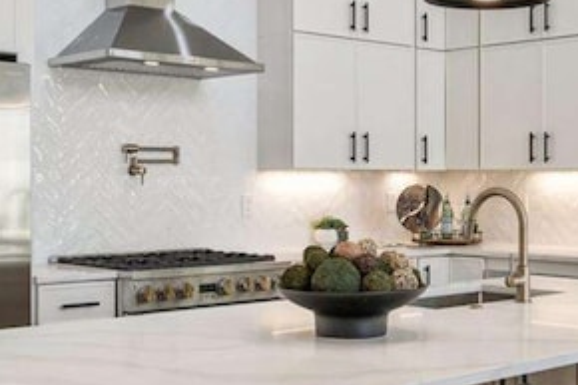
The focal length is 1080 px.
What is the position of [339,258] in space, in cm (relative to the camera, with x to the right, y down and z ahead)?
(14, 17, 287)

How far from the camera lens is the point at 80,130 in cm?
538

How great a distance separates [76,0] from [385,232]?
253 cm

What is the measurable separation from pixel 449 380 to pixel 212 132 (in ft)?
12.2

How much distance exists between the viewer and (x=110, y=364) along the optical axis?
8.35 feet

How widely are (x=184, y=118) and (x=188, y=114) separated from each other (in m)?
0.04

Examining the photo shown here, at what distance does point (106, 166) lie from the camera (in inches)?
216

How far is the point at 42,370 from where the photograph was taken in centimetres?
249

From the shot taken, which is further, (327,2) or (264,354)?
(327,2)

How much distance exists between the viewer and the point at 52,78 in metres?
5.28

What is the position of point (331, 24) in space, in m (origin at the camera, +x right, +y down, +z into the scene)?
(0.24, -0.94, 6.07)

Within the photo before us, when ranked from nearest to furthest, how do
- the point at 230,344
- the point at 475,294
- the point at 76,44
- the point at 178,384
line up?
the point at 178,384 < the point at 230,344 < the point at 475,294 < the point at 76,44

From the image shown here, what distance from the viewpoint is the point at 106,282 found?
15.4ft

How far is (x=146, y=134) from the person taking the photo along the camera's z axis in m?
5.65

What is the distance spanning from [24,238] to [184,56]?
47.1 inches

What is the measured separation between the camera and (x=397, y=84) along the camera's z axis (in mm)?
6433

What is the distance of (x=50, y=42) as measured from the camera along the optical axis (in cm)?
525

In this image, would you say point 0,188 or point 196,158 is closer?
point 0,188

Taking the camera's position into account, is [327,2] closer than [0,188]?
No

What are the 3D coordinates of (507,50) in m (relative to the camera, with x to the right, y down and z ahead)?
(1.30, -0.84, 6.37)

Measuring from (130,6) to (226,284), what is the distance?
4.71ft

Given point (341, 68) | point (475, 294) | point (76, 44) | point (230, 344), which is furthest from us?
point (341, 68)

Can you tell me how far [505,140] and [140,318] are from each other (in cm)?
358
